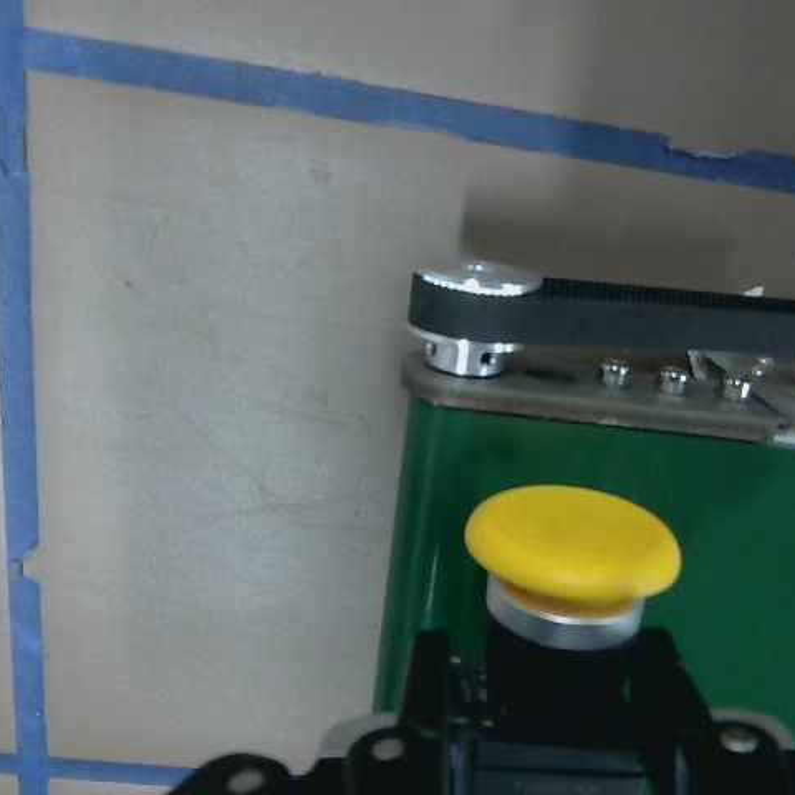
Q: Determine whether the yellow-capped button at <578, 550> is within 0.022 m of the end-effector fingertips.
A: No.
